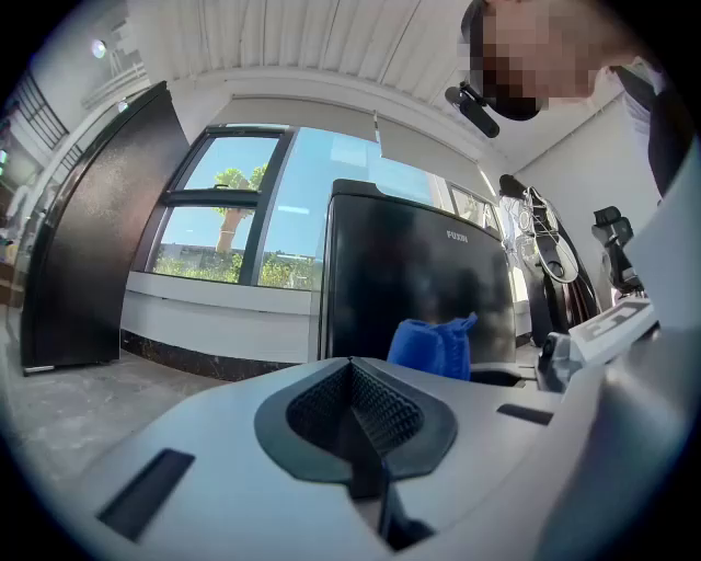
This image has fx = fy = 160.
From the camera, how far is the spot at pixel column 256, row 199? Answer in a sentence.
The depth at the spot at pixel column 256, row 199 is 101.7 centimetres.
Next, the distance between the spot at pixel column 256, row 199 and the spot at pixel column 326, row 142. Answer in a sentence.
The spot at pixel column 256, row 199 and the spot at pixel column 326, row 142 sit about 106.6 centimetres from each other.
Which one's further back, the spot at pixel column 255, row 237 or the spot at pixel column 333, row 125? Answer in a sentence.
Comparing how far the spot at pixel column 255, row 237 and the spot at pixel column 333, row 125 are from the camera, the farther is the spot at pixel column 333, row 125.
Please identify which of the spot at pixel column 222, row 145 and the spot at pixel column 366, row 236 is nearest the camera. Answer in a sentence.
When the spot at pixel column 222, row 145 and the spot at pixel column 366, row 236 are compared by distance to the camera, the closer is the spot at pixel column 366, row 236.
Find the difference in distance from the camera, the spot at pixel column 326, row 142 versus the spot at pixel column 422, row 308. Answer in a sentence.
The spot at pixel column 326, row 142 is farther from the camera than the spot at pixel column 422, row 308 by 125.8 centimetres.
From the spot at pixel column 222, row 145, how far is the spot at pixel column 255, row 237? Answer in a sentence.
Between the spot at pixel column 222, row 145 and the spot at pixel column 255, row 237, the distance is 122.4 centimetres.
